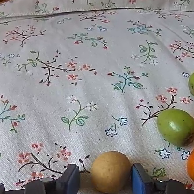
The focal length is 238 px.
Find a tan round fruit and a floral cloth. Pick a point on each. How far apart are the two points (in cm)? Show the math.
Tan round fruit: pixel (110, 171), depth ≈ 14.9 cm
Floral cloth: pixel (55, 71), depth ≈ 24.4 cm
Gap in the image plane ≈ 9.9 cm
Depth gap = 24.4 - 14.9 = 9.5 cm
Straight-line distance = √(gap in the image plane² + depth gap²) = √(9.9² + 9.5²) = 13.7 cm
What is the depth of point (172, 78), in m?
0.25
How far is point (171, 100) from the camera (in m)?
0.22
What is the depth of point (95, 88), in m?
0.23
